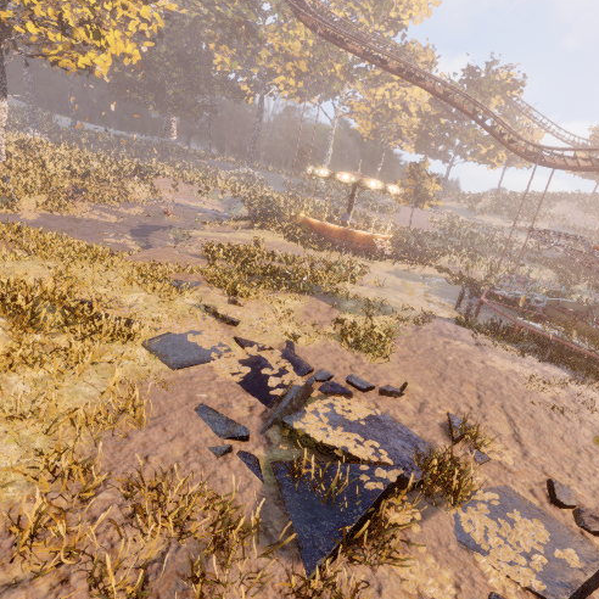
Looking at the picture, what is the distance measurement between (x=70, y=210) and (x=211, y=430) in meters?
21.1

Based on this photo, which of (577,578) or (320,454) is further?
(320,454)

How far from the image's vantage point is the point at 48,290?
878 centimetres

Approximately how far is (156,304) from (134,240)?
1021 cm

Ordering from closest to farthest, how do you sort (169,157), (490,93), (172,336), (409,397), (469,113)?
1. (409,397)
2. (172,336)
3. (469,113)
4. (490,93)
5. (169,157)

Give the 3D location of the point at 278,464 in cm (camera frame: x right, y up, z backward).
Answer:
(-29, -240, -552)

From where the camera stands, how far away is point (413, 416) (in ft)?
25.2

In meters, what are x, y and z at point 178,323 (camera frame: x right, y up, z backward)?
(-2.96, -0.63, -9.94)

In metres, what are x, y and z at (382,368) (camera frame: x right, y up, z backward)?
(2.17, -1.80, -9.77)

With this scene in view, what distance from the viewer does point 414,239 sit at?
40485 millimetres

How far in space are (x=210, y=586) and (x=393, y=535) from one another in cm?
221

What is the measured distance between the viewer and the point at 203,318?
10.4 metres

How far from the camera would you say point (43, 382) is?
21.9 ft

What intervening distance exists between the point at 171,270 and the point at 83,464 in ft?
27.6

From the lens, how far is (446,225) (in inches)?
1917

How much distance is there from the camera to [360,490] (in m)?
4.90

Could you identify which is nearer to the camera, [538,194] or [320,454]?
[320,454]

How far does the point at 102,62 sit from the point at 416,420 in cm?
3004

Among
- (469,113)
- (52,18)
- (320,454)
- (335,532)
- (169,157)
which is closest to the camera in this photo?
(335,532)

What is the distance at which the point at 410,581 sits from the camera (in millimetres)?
4111

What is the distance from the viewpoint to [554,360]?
11.5m

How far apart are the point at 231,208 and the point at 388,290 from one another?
85.6 ft
